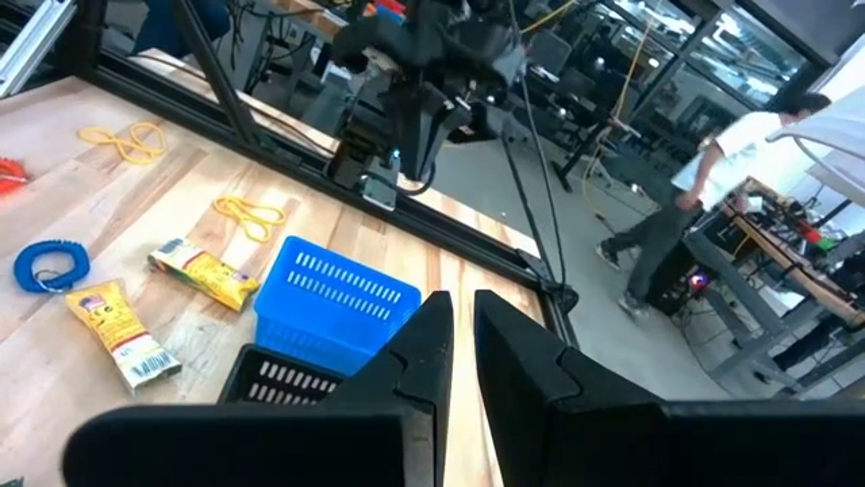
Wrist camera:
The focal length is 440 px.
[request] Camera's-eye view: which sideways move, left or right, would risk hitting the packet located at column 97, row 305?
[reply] left
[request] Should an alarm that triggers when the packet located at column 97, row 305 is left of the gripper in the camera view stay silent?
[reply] no
